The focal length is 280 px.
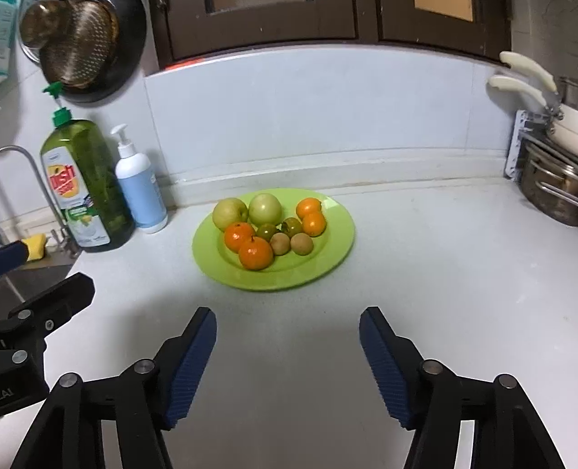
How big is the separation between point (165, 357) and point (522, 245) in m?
0.478

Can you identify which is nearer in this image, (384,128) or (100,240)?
(100,240)

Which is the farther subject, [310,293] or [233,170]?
[233,170]

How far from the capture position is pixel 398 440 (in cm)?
16.8

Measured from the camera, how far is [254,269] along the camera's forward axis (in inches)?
13.09

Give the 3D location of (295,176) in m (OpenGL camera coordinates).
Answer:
(0.011, 0.103, -0.488)

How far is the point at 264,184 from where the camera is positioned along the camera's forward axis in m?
0.492

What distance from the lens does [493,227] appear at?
1.219ft

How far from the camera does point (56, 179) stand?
318 mm

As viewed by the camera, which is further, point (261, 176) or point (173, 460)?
point (261, 176)

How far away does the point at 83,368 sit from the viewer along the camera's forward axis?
0.761ft

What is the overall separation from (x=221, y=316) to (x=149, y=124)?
351mm

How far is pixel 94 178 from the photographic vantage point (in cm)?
34.5

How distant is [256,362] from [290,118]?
372 mm

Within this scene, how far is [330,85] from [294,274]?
0.308 meters

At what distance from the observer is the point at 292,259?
1.152 ft

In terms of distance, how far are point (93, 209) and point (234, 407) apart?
0.356 m

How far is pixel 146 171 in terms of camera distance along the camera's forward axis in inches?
15.27

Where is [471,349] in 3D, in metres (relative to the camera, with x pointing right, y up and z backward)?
(0.184, -0.116, -0.222)

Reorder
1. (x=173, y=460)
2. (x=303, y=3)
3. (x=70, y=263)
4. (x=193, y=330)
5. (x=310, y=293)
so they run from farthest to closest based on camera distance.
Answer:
(x=70, y=263)
(x=303, y=3)
(x=310, y=293)
(x=173, y=460)
(x=193, y=330)

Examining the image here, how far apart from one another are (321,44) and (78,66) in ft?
1.364

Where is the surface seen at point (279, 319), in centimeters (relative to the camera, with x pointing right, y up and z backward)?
(-0.9, -9.0, -28.6)

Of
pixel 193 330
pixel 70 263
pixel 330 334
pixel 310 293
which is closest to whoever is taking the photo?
pixel 193 330
